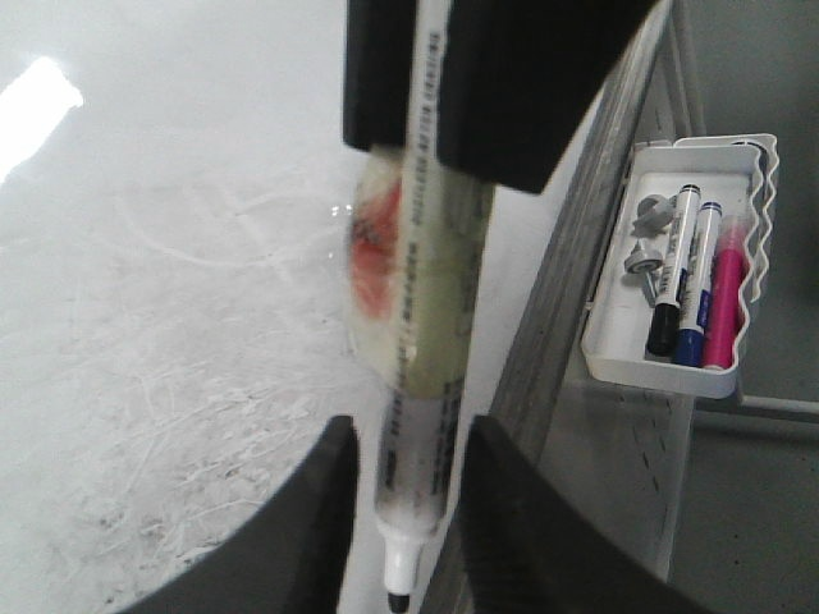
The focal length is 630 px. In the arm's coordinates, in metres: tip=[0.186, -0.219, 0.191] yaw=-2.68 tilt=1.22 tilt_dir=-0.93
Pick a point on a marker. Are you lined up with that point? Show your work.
Marker: pixel (707, 233)
Spot straight below the gripper: (408, 460)
Offset right in the picture: about 0.117 m
Offset up in the picture: about 0.286 m
Picture right, in the arm's axes = (cos(yaw), sin(yaw)) = (cos(-2.68), sin(-2.68)) = (-0.895, -0.445)
Picture up, in the arm's axes = (-sin(yaw), cos(yaw)) = (0.445, -0.895)
Move = offset right * picture right + offset up * picture up = 0.117 * (-0.895, -0.445) + 0.286 * (0.445, -0.895) = (0.023, -0.308) m
Goal = tip + move = (0.186, -0.219) + (0.023, -0.308) = (0.209, -0.527) m
Length of the move = sqrt(0.023^2 + (-0.308)^2) = 0.309 m
Lined up (within 0.02 m)? 0.309 >= 0.02, so no
